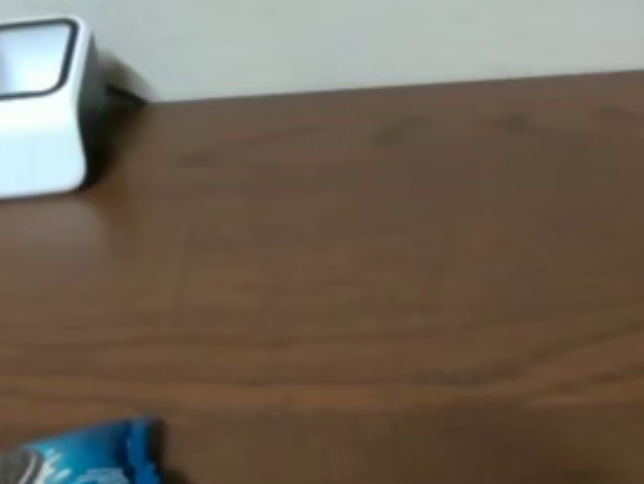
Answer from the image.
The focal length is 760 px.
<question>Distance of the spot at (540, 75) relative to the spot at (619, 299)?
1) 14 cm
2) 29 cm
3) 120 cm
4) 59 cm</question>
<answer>2) 29 cm</answer>
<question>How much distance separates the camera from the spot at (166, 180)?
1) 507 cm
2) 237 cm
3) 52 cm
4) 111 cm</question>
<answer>3) 52 cm</answer>
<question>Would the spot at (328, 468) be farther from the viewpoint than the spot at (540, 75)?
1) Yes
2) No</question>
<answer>2) No</answer>
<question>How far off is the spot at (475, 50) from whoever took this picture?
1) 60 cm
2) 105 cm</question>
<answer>1) 60 cm</answer>
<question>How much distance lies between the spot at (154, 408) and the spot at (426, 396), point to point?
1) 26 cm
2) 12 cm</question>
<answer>2) 12 cm</answer>
